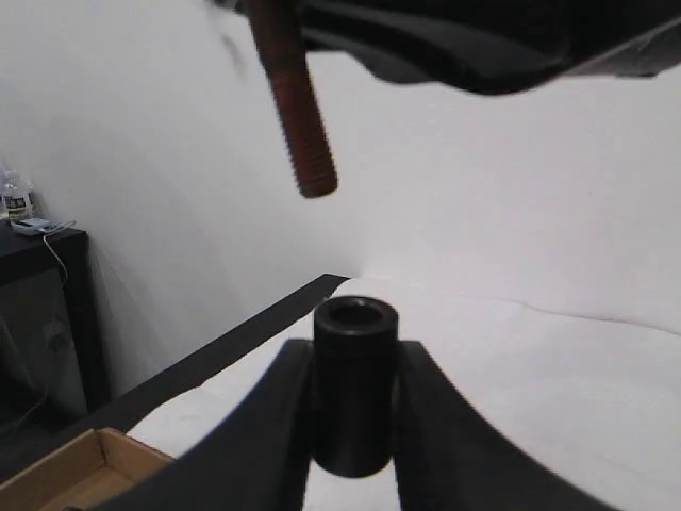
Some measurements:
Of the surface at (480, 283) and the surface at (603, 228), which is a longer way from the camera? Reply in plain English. Between the surface at (480, 283) and the surface at (603, 228), the one lying at greater depth is the surface at (480, 283).
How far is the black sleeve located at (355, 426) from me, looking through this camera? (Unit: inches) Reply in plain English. The camera is separated from the black sleeve located at (355, 426) by 4.1 inches.
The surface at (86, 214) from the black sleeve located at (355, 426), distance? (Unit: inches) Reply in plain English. The surface at (86, 214) and the black sleeve located at (355, 426) sit about 55.6 inches from each other.
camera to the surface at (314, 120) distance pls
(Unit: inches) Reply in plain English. The depth of the surface at (314, 120) is 3.9 inches.
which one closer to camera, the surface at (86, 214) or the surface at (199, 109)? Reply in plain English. Of the surface at (86, 214) and the surface at (199, 109), the one in front from the camera's view is the surface at (199, 109).
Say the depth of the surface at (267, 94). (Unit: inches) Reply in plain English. Seen from the camera, the surface at (267, 94) lies at a depth of 35.1 inches.
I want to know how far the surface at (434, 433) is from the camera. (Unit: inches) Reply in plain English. In camera coordinates, the surface at (434, 433) has a depth of 3.1 inches.
